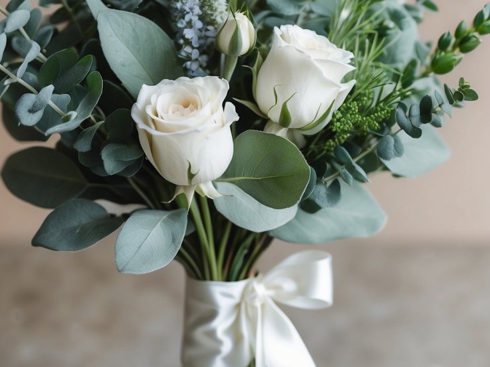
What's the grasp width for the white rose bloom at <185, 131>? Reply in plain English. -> About 0.052 m, judging by the image.
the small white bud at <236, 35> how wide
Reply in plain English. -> Around 0.021 m, I'd say.
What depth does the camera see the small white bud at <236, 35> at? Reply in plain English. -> About 0.610 m from the camera.
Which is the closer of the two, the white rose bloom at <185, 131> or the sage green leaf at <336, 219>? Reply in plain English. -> Looks like the white rose bloom.
